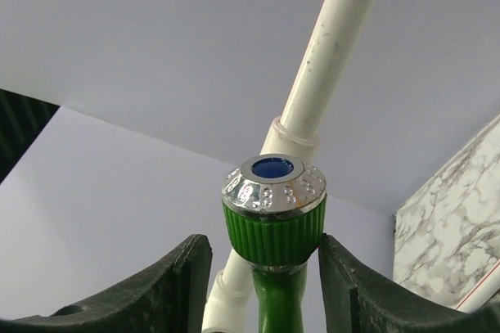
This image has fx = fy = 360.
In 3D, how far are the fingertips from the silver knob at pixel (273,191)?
approx. 0.039 m
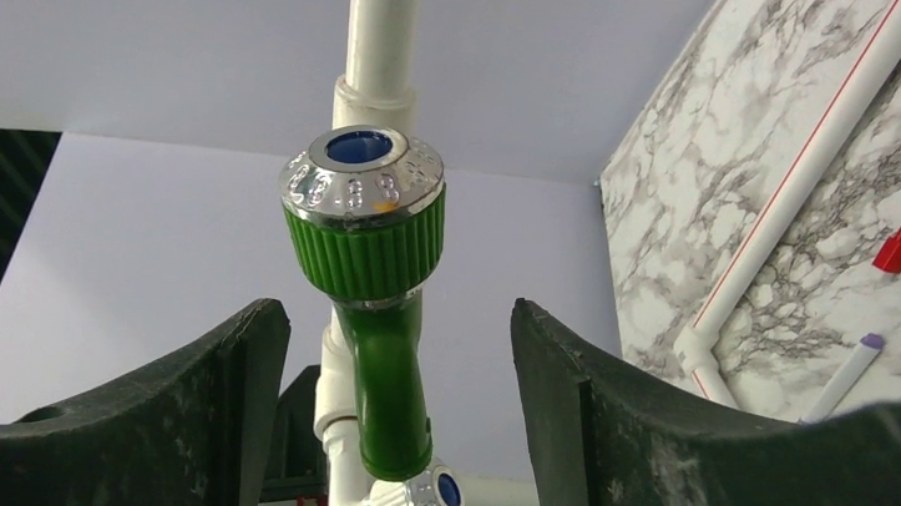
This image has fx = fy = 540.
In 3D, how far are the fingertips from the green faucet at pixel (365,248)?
approx. 0.038 m
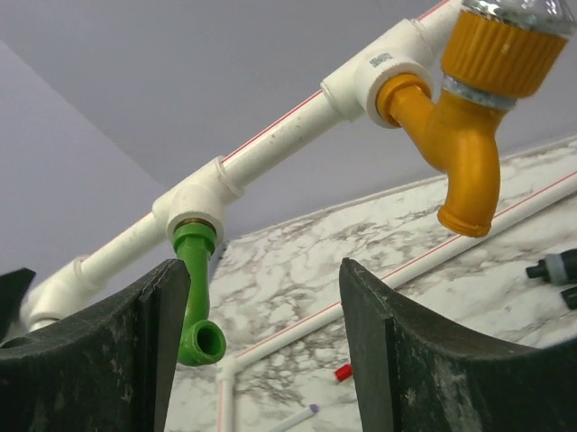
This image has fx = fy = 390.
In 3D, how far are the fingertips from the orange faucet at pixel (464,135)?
approx. 0.092 m
